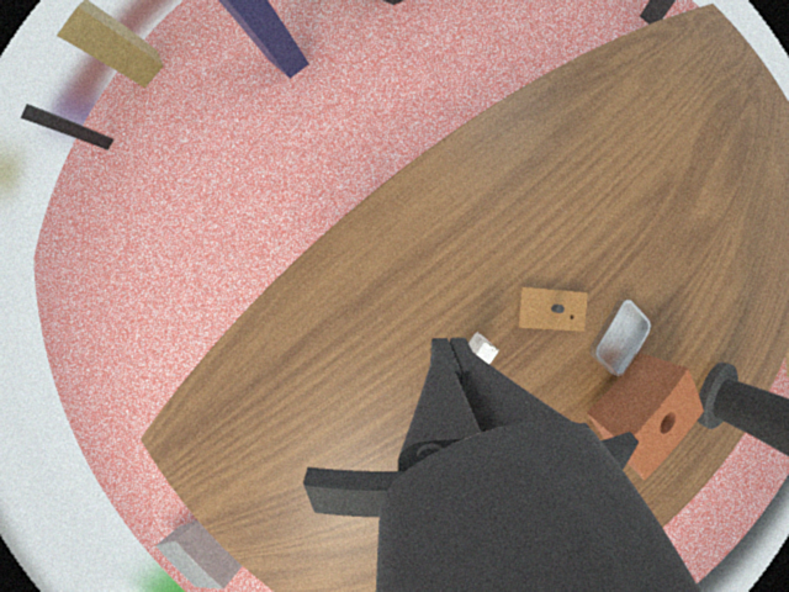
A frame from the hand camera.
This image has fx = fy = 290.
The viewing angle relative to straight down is 9°.
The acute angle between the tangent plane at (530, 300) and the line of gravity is 90°.
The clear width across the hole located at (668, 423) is 2.1 centimetres.
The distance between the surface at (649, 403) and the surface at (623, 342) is 7.4 centimetres.
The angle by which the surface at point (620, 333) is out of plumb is 90°.
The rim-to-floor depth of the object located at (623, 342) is 1.0 centimetres.
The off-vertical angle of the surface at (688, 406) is 90°.
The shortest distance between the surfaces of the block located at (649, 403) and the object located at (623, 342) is 0.9 centimetres.
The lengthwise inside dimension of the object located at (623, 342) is 6.0 centimetres.
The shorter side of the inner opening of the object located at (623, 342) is 4.3 centimetres.
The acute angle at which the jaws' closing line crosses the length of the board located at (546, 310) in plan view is 5°.
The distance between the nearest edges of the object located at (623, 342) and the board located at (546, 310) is 2.0 centimetres.
